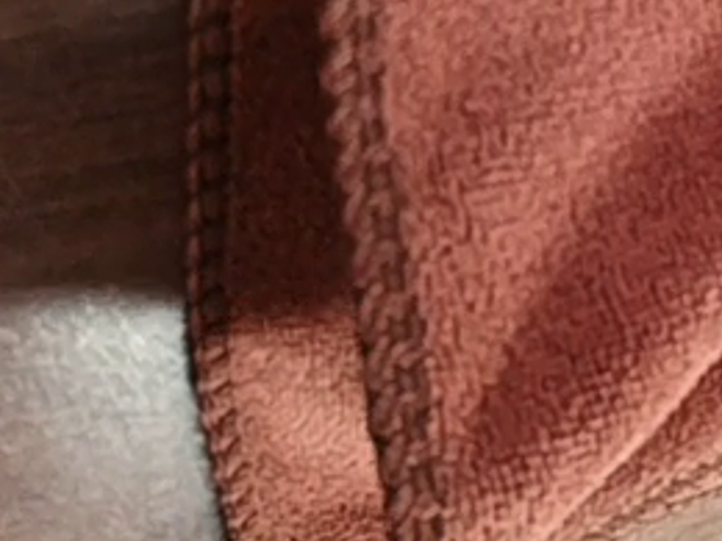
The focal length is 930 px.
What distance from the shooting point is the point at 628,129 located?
12.1cm

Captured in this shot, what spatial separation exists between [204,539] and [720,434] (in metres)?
0.091

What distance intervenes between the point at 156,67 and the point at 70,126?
0.46 inches

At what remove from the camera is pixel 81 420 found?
12.0 cm

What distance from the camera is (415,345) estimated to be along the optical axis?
0.360 ft

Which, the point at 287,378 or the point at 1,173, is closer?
the point at 1,173

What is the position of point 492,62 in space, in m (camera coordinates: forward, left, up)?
(0.110, -0.016, 0.025)

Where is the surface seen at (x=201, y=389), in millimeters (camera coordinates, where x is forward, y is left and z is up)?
(124, 21, -16)

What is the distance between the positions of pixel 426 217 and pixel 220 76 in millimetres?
30

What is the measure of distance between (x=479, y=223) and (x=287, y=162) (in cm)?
2.5

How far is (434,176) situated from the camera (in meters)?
0.113

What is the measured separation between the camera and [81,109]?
0.328 ft

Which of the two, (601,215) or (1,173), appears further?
(601,215)

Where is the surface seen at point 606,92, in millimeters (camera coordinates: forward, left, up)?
(117, -32, 23)

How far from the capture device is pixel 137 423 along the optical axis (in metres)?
0.124

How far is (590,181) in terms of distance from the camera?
121 mm

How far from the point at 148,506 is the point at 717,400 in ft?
0.316

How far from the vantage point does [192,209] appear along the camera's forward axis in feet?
0.364

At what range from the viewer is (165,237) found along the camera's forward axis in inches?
4.40

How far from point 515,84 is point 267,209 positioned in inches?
1.34
